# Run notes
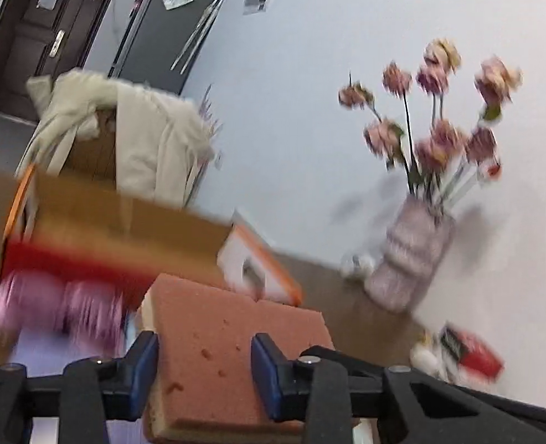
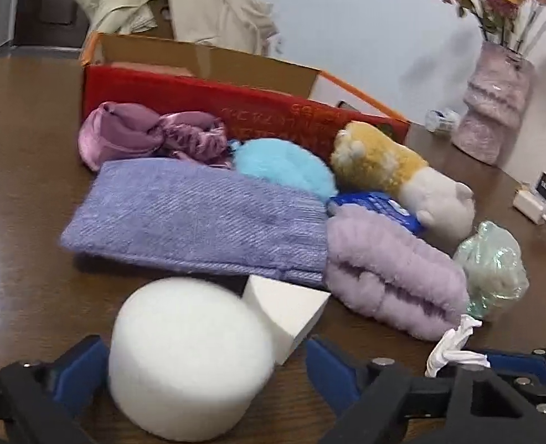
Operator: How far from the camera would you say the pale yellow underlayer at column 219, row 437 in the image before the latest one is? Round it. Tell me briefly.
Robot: Roughly 0.12 m.
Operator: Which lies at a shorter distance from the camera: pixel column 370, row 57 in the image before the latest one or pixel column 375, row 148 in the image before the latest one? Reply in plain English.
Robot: Closer: pixel column 375, row 148 in the image before the latest one
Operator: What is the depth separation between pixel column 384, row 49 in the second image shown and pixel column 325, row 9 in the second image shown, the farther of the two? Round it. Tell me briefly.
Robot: About 0.34 m.
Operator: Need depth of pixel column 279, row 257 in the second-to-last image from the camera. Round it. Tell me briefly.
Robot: Maybe 0.86 m.
